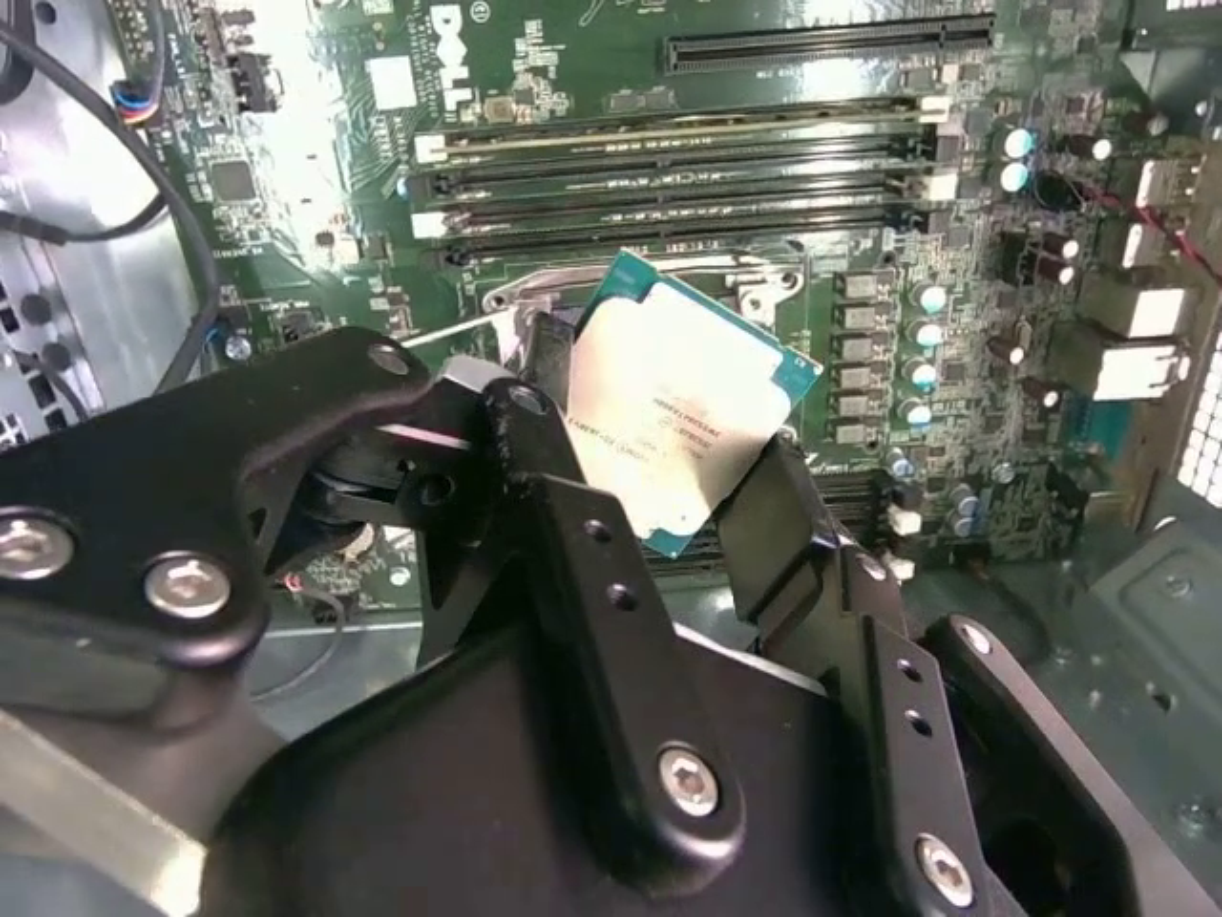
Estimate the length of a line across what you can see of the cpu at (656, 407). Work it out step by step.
Physical size ≈ 4.1 cm
Endpoints: (571, 355), (750, 465)
Size in the image = √((750 − 571)² + (465 − 355)²) = 210 px
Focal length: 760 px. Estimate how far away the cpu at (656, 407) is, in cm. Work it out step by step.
Distance = focal length × physical size / size in the image = 760 × 4.1 / 210 = 14.8 cm
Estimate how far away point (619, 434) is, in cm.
14.6
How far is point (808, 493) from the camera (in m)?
0.135
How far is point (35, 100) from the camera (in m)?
0.228
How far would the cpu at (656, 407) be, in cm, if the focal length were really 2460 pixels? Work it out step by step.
Distance = focal length × physical size / size in the image = 2460 × 4.1 / 210 = 48.0 cm
